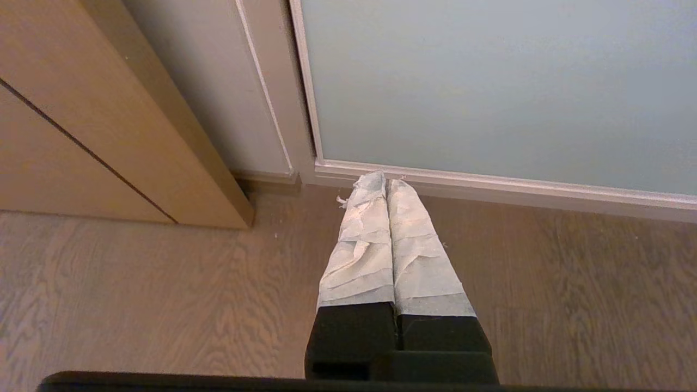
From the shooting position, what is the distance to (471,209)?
79.5cm

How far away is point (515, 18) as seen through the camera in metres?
0.41

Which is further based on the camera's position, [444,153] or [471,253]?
[471,253]

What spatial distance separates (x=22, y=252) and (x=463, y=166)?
96.6cm

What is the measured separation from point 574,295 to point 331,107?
0.61 metres

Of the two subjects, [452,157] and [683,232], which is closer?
[452,157]

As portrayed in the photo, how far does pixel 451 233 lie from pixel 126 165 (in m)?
0.62

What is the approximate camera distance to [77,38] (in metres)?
0.31

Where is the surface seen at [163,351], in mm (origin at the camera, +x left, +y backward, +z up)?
(358, -673, -288)

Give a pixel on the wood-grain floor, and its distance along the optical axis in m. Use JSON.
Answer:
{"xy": [136, 305], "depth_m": 0.710}

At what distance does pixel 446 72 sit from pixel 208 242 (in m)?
0.58

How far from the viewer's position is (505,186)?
29.57 inches

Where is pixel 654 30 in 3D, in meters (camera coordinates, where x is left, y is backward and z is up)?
(-0.357, -0.408, 0.200)

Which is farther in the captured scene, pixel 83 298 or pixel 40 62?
pixel 83 298

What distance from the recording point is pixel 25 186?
25.22 inches

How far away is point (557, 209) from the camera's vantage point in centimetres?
79.4

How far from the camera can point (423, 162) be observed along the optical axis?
0.73 metres

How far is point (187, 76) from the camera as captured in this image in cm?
51.1
